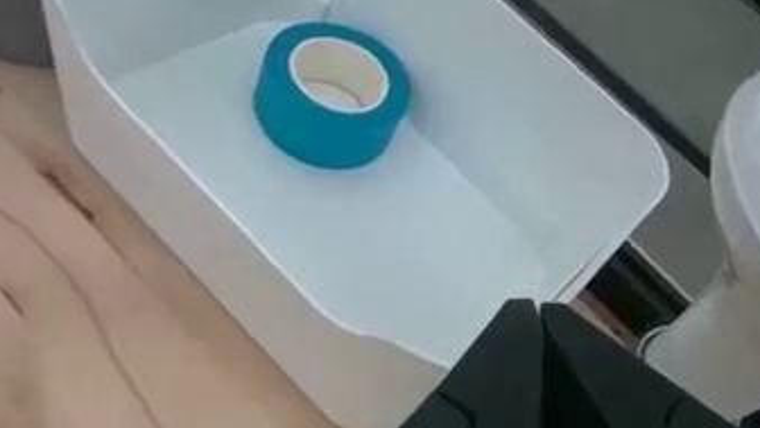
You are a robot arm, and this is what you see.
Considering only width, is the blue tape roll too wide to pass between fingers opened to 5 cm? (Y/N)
Y.
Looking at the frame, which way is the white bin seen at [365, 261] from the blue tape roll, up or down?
down
